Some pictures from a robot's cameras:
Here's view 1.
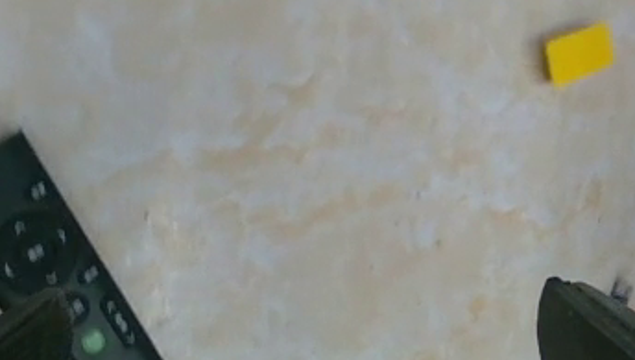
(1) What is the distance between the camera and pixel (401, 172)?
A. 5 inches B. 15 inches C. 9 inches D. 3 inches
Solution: B. 15 inches
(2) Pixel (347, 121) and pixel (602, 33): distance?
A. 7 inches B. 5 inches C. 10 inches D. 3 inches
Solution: A. 7 inches
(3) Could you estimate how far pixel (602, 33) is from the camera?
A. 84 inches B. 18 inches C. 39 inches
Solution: B. 18 inches
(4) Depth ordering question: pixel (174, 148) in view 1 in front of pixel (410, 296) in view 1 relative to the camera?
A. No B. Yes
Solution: B. Yes
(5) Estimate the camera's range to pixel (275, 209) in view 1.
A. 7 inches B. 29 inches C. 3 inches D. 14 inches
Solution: D. 14 inches
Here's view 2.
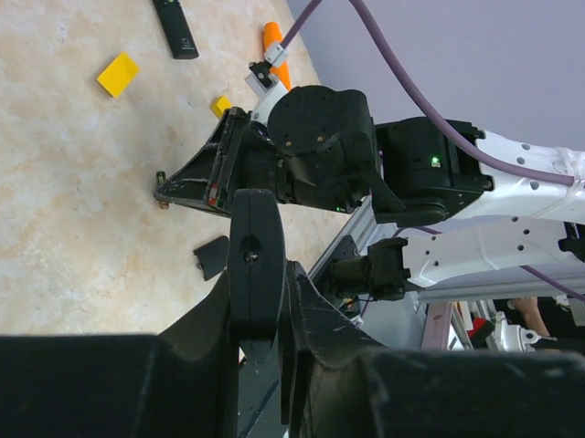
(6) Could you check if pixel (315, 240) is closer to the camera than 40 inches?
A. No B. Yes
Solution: B. Yes
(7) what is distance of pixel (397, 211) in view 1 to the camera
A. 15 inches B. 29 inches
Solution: A. 15 inches
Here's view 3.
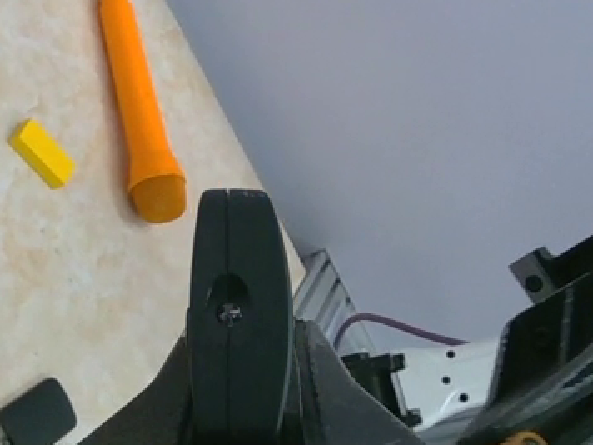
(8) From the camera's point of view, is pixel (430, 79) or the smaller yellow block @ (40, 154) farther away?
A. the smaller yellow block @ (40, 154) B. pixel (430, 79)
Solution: B. pixel (430, 79)
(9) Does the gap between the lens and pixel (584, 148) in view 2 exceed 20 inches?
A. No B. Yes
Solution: B. Yes
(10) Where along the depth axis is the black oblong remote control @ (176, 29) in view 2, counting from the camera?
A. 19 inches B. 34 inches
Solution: A. 19 inches
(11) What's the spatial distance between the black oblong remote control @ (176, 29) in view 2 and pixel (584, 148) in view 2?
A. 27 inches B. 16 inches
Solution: A. 27 inches
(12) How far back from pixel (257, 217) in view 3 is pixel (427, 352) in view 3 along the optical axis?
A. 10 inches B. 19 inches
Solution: B. 19 inches
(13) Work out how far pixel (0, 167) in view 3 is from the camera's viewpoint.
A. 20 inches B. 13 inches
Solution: A. 20 inches
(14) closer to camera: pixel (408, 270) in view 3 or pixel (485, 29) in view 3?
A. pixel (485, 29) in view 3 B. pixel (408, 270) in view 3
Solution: A. pixel (485, 29) in view 3
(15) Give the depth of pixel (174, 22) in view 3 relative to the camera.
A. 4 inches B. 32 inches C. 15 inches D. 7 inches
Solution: B. 32 inches
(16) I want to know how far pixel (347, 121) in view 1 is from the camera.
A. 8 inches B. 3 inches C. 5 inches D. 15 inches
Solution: D. 15 inches
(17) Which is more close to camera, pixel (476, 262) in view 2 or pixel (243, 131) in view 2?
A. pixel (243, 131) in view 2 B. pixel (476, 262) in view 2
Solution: A. pixel (243, 131) in view 2
